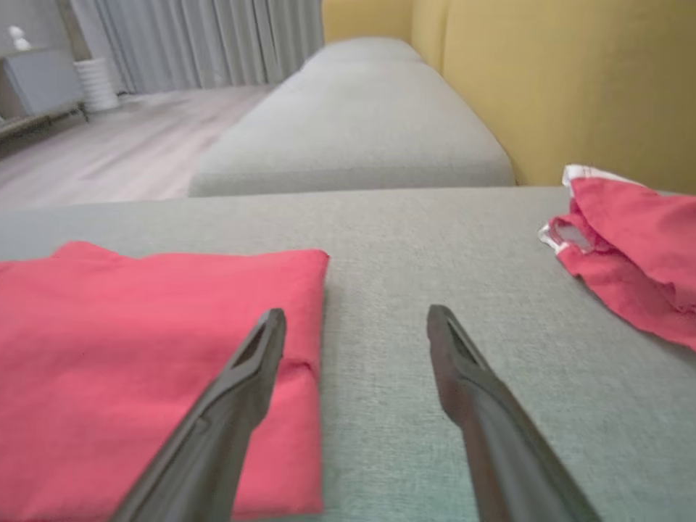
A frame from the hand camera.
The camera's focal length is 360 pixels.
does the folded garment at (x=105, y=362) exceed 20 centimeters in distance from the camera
No.
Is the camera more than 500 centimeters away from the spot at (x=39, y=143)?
No.
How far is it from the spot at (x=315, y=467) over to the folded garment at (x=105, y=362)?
10.5 centimeters.
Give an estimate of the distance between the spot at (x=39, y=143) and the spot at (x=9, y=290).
275.9 centimeters.
